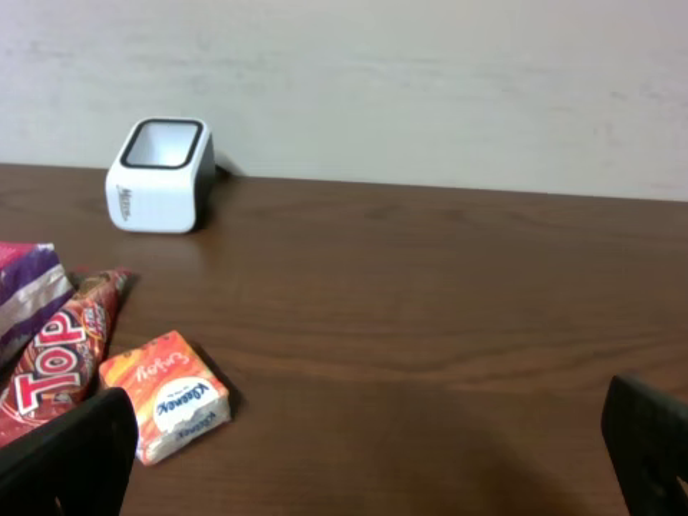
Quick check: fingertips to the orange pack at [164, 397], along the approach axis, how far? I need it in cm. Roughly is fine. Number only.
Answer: 13
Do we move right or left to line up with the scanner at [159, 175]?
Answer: left
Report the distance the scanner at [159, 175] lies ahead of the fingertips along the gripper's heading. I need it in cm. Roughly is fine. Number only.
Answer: 37
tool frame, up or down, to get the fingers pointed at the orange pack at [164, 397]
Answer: down
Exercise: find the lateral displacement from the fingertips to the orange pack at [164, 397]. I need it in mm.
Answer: 110 left
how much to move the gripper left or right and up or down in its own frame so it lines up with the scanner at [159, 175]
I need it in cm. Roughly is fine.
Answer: 20 left / 5 down
